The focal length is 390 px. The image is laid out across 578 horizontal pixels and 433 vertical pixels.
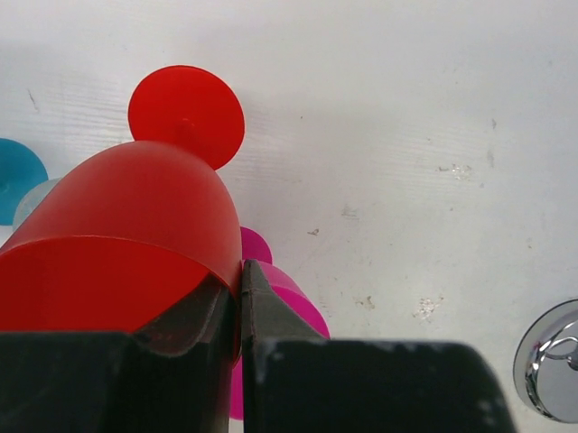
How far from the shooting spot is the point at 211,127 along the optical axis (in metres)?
0.24

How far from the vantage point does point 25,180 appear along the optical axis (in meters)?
0.32

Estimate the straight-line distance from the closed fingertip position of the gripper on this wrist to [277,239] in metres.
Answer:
0.23

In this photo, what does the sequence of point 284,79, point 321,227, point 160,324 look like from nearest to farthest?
point 160,324 → point 284,79 → point 321,227

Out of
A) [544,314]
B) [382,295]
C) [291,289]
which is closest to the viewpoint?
[291,289]

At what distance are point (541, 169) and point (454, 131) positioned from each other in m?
0.11

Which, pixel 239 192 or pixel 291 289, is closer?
pixel 291 289

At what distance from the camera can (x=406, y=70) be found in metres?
0.37

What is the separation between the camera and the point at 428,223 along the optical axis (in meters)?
0.41

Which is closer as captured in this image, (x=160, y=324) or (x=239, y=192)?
(x=160, y=324)

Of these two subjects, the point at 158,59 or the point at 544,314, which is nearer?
the point at 158,59

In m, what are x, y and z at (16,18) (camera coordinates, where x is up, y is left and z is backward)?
(0.159, 0.218, -0.293)

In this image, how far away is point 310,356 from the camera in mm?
33

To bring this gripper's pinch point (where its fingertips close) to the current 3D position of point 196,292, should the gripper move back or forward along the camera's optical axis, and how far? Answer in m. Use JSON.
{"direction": "back", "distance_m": 0.046}

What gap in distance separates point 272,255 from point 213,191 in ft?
0.79

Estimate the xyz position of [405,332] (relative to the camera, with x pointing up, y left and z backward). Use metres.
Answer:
(-0.123, -0.122, -0.425)

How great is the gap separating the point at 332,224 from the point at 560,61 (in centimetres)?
27.2

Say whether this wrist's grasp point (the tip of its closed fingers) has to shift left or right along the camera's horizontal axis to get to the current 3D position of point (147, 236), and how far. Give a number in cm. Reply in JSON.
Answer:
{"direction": "left", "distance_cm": 1.8}

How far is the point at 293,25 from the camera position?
13.42 inches

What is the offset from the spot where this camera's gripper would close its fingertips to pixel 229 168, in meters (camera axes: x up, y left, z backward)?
(0.062, 0.036, -0.204)

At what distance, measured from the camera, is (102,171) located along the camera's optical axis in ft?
0.39

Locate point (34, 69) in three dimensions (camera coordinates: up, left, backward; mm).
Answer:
(121, 209, -303)

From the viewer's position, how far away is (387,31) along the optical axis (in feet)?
1.18

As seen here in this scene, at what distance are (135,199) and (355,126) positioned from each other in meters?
0.29

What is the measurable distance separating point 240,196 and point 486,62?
0.26m

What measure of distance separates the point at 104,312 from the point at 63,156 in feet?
0.78

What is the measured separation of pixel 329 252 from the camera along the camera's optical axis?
0.39 m
